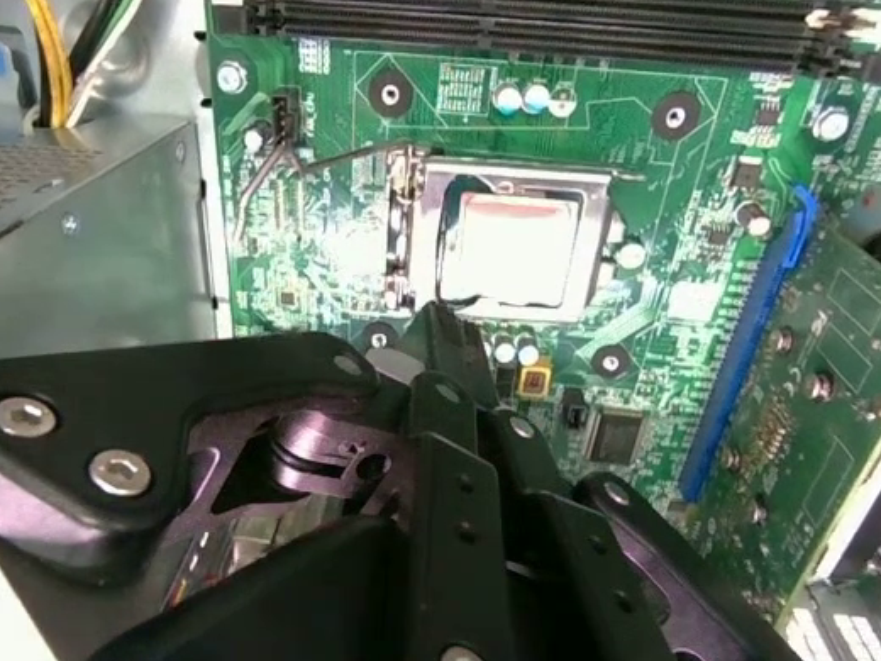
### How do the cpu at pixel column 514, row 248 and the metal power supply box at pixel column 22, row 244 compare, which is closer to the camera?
the metal power supply box

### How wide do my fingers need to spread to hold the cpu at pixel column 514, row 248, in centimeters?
3.7 centimeters

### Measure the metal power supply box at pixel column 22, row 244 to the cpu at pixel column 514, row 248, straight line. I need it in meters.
0.125 meters

